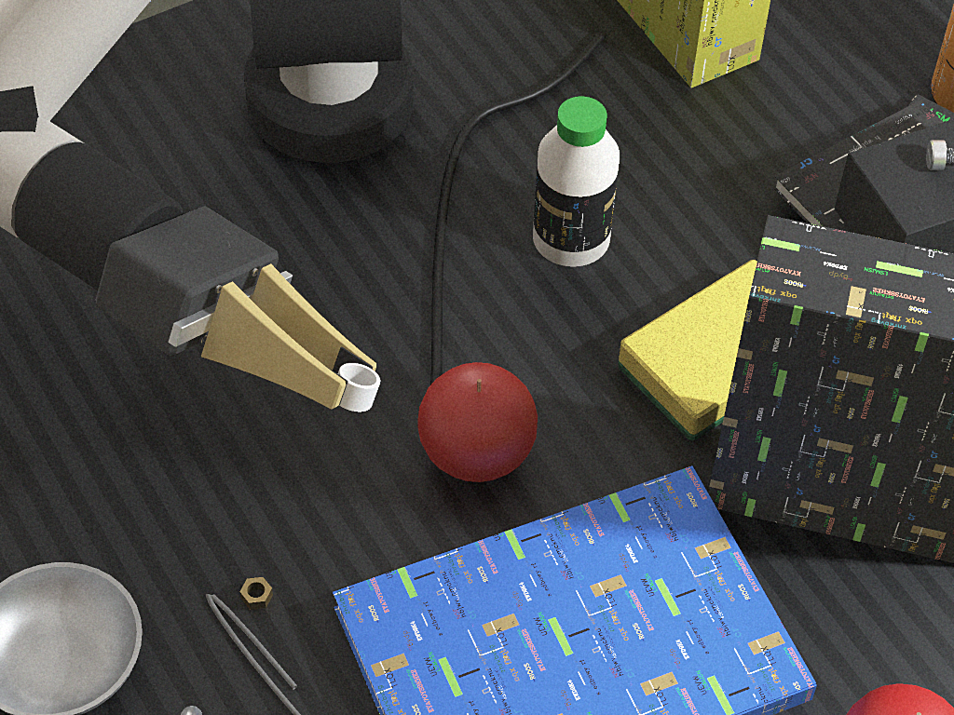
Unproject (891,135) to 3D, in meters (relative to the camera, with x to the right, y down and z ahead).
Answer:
(0.278, -0.149, 1.377)

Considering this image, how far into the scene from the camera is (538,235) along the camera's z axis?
132.8 cm

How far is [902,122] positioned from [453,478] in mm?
409

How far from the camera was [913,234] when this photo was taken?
4.122 feet

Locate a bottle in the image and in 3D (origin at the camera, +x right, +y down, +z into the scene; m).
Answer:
[576, 185], at (0.061, -0.106, 1.269)

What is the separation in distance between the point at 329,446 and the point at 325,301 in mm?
112

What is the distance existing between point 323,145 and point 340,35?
89mm

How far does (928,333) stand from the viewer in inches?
41.29

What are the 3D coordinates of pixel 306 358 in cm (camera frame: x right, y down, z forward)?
(-9.2, 0.1, 110.9)

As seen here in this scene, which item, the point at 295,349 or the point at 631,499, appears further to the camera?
the point at 631,499

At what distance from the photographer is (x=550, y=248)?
1326 millimetres

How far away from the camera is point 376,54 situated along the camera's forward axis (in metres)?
1.322

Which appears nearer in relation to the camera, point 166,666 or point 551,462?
point 166,666

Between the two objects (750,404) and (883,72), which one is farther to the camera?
(883,72)

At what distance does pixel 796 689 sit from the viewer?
44.75 inches

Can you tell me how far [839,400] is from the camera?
1.111m

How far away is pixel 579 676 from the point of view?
1.139m

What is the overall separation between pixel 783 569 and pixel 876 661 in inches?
3.02
